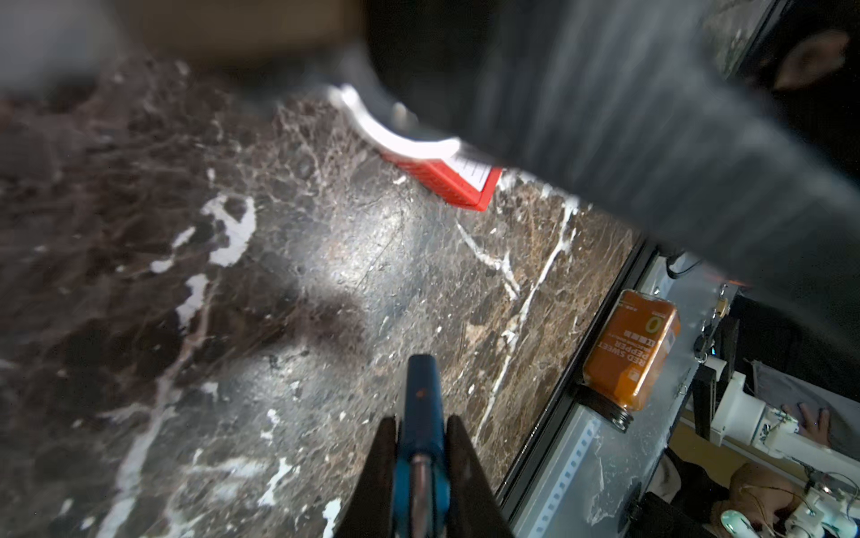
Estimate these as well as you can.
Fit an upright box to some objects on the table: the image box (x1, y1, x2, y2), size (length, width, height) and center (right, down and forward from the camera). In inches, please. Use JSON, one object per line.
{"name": "red box", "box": [385, 155, 503, 211], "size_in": [1.6, 0.6, 0.8], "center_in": [0.1, -1.3, 4.7]}

